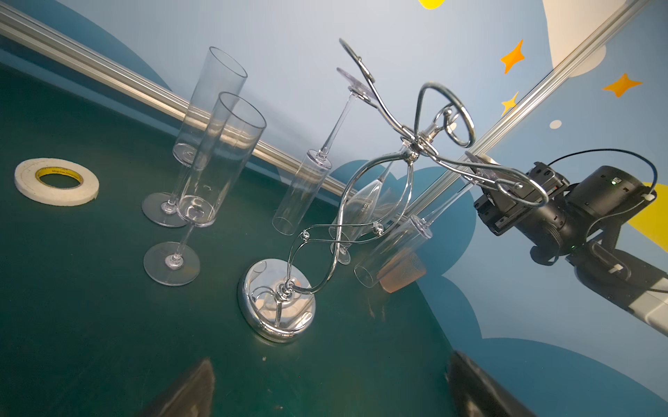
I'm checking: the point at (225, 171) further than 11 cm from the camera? Yes
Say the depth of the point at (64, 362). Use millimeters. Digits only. 216
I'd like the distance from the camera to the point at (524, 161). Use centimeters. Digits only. 72.5
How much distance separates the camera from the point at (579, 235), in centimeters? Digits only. 32.6
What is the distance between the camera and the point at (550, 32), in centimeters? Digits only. 60.6
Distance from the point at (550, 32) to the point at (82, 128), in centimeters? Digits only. 104.5
